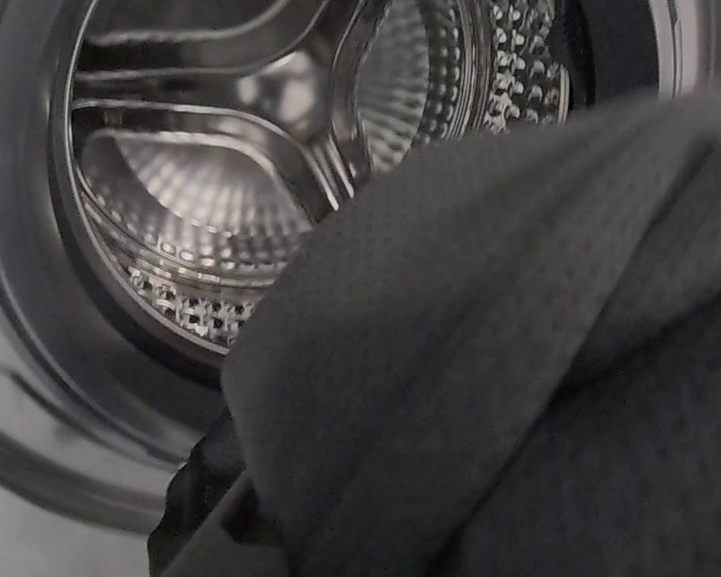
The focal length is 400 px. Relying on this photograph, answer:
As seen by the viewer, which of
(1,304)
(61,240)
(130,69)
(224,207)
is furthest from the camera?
(224,207)

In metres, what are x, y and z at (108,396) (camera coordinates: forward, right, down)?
(0.144, -0.098, 0.047)

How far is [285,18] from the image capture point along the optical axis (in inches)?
12.08

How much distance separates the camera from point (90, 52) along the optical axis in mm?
275

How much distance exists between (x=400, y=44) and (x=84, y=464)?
451mm

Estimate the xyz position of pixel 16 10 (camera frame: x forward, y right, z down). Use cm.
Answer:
(6.0, -8.5, -6.1)

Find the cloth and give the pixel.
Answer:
(596, 396)

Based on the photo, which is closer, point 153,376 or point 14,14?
point 14,14

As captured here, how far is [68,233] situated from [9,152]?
0.075 metres

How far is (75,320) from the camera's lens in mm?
132

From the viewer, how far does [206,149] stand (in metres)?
0.371

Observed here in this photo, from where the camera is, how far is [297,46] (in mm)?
326

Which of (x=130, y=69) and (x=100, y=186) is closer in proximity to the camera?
(x=130, y=69)

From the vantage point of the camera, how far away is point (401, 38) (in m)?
0.378

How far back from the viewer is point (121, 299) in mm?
185

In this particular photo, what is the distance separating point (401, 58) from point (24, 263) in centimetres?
41.2

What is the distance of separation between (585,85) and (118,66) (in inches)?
15.19

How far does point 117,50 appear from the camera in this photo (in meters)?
0.283
